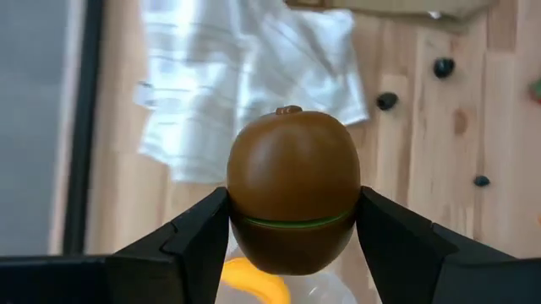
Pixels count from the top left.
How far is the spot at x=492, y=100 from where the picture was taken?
14.4 in.
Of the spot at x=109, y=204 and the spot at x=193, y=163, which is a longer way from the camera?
The spot at x=109, y=204.
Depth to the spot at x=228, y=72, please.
12.5 in.
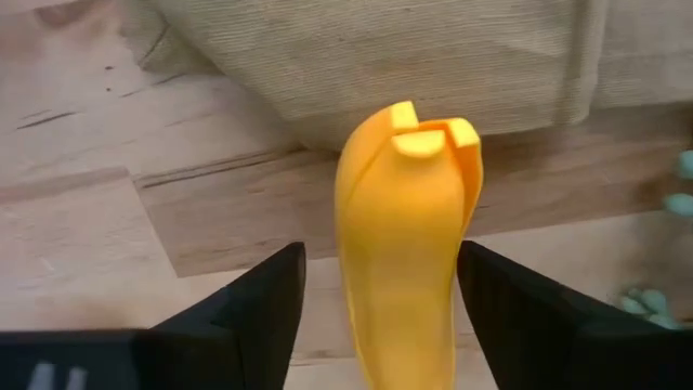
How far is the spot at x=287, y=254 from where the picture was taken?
3.7 in.
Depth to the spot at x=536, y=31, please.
3.5 in.
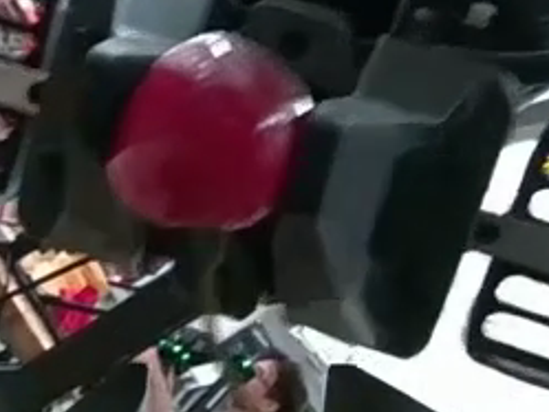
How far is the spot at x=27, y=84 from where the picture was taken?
6.2 in.
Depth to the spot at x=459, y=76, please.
6.1 in.
